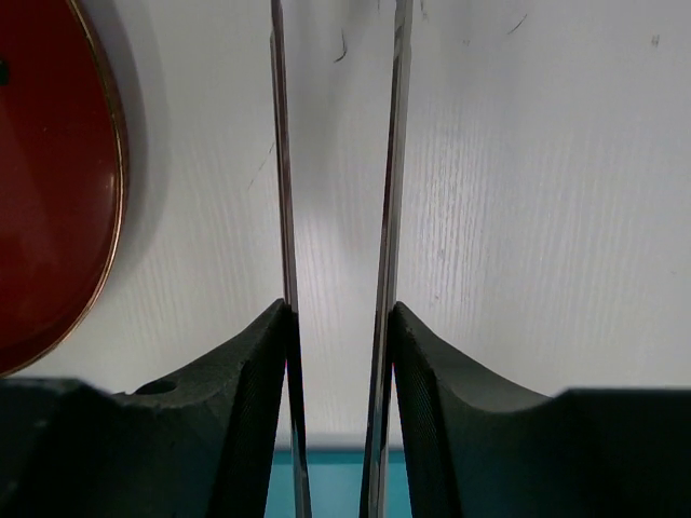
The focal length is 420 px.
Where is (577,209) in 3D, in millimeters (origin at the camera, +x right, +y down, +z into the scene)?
(126, -27, 231)

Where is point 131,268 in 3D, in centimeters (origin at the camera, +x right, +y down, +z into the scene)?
(-12.4, 0.5, 24.1)

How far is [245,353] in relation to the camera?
0.10m

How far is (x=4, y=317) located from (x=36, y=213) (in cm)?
7.2

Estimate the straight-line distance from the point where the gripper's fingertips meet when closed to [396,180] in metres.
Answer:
0.10

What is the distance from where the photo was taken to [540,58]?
0.666ft

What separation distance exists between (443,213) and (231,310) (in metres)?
0.14

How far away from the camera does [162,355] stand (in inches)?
10.38

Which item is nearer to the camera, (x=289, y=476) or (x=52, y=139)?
(x=52, y=139)

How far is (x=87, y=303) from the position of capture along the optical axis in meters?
0.22

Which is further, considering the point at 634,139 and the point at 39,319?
the point at 39,319

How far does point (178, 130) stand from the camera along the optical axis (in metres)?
0.21

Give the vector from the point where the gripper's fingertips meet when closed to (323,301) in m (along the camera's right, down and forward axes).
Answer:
(-0.011, 0.007, 0.101)

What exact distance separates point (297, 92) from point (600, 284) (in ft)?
0.67

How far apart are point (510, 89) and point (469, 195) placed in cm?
5.6

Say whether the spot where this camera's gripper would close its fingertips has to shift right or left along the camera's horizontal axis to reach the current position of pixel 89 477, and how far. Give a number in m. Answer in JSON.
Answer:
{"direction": "left", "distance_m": 0.020}

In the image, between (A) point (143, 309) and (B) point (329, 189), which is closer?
(B) point (329, 189)

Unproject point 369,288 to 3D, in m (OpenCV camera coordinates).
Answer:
(0.013, 0.018, 0.247)

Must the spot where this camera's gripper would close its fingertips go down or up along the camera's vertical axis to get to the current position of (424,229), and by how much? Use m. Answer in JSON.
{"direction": "up", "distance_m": 0.034}

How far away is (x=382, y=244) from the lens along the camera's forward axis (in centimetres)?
23.7

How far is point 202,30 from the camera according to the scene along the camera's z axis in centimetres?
19.7

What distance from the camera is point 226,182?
22.4 cm

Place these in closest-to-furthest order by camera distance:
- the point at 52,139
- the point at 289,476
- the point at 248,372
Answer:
the point at 248,372 → the point at 52,139 → the point at 289,476

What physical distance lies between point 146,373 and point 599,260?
28.5 centimetres

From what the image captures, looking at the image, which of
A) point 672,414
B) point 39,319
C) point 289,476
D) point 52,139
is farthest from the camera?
point 289,476

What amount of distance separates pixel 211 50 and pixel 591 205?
0.699 ft

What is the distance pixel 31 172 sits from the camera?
0.22m
